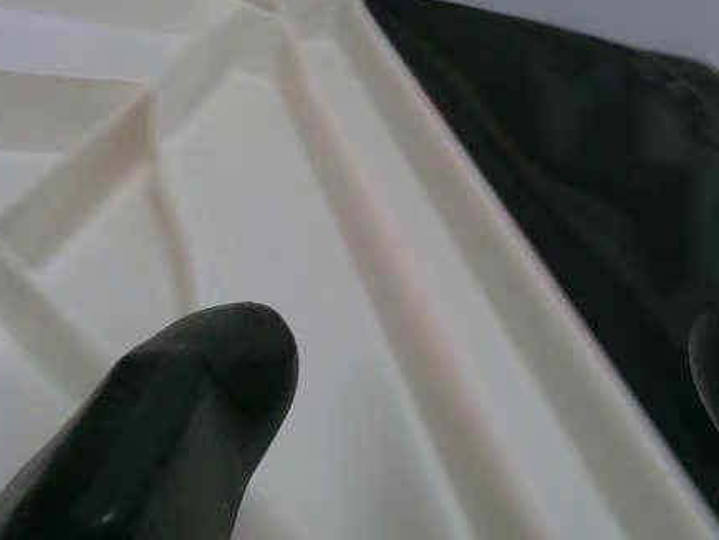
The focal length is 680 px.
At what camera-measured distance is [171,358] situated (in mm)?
76

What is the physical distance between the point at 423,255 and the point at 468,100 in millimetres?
167

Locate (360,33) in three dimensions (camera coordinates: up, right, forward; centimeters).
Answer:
(12.1, 0.1, 34.6)

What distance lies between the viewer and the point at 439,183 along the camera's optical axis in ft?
0.926

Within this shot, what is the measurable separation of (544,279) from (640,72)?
37.4cm

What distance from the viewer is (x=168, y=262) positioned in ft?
0.723

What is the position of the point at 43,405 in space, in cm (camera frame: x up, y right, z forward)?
(-3.4, -7.8, 17.5)

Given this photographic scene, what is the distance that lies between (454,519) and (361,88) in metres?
0.213

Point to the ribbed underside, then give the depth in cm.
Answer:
[396, 376], 21.2 cm

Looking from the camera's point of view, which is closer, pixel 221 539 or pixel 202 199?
pixel 221 539

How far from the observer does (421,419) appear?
20.3 centimetres

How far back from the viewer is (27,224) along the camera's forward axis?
210mm

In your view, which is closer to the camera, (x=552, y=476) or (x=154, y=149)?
(x=552, y=476)

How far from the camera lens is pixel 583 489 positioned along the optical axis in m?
0.194

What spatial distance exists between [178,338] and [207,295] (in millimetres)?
138

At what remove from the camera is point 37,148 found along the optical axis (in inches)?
9.60

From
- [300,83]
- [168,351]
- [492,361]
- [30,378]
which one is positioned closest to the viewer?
[168,351]

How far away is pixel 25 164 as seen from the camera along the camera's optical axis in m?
0.234
